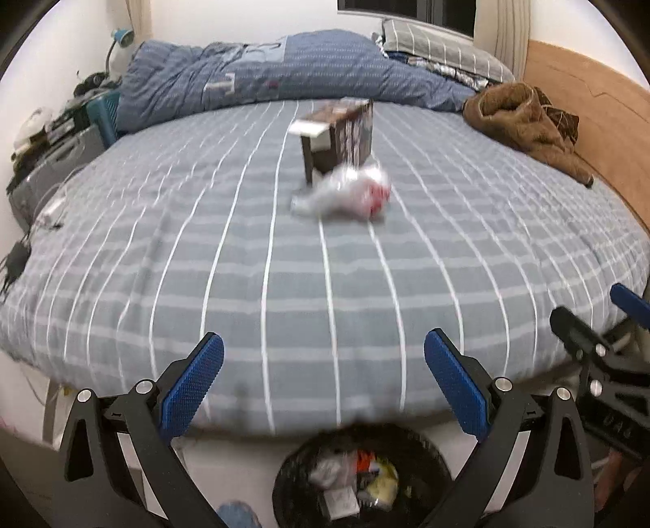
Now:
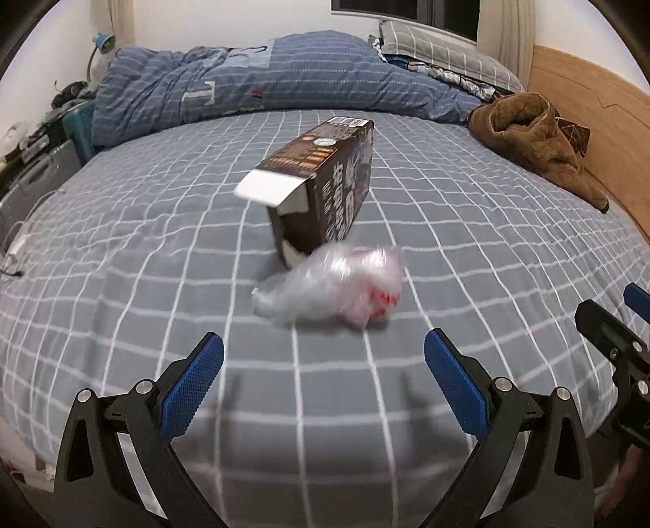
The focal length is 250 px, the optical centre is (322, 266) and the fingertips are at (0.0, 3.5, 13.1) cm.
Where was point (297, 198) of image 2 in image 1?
[324, 138]
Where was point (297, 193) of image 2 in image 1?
[324, 134]
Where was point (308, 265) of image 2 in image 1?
[331, 174]
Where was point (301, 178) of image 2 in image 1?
[327, 123]
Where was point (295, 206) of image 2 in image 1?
[323, 143]
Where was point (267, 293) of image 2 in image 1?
[302, 196]
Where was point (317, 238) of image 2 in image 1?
[335, 164]
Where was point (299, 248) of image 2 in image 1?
[324, 171]
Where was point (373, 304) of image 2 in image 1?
[373, 198]
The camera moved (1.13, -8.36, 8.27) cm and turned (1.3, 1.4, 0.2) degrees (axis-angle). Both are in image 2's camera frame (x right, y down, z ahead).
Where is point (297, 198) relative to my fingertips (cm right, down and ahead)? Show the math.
Match in image 1: (324, 138)
Lens distortion: too large to triangulate
Depth by eye ≈ 15.4 cm
Right of the camera = (x - centre x) · depth / focal length = (297 - 322) · 15.4 / 250 = -1.5 cm
Down from the camera = (y - centre y) · depth / focal length = (198 - 266) · 15.4 / 250 = -4.2 cm
From the fingertips = (right, down, depth) - fingertips = (-1.5, -4.2, 15.4) - (0.0, 3.5, 13.1) = (-1.5, -7.7, 2.3) cm
Between the fingers? no
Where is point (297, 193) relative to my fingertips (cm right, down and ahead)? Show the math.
Match in image 1: (324, 134)
Lens distortion: too large to triangulate
Depth by eye ≈ 15.0 cm
Right of the camera ≈ -1.6 cm
Down from the camera ≈ -4.5 cm
From the fingertips = (right, down, depth) - fingertips = (-1.6, -4.5, 15.0) - (0.0, 3.5, 13.1) = (-1.6, -8.0, 1.9) cm
Between the fingers? no
